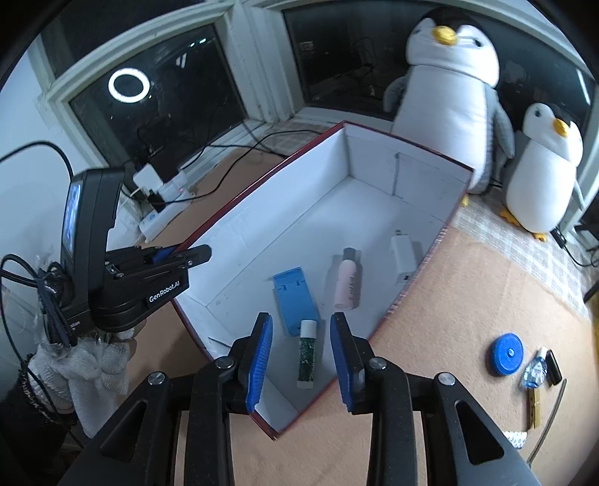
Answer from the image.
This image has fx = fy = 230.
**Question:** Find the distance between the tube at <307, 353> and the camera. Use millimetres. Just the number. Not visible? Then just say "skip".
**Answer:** 221

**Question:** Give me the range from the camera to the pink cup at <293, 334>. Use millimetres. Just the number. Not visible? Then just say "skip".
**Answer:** skip

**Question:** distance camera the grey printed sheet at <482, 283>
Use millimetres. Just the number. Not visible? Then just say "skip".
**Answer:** skip

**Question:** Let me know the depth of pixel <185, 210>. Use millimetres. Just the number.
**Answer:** 410

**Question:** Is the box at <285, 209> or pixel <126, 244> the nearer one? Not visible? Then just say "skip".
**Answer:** box at <285, 209>

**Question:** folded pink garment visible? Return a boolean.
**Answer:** false

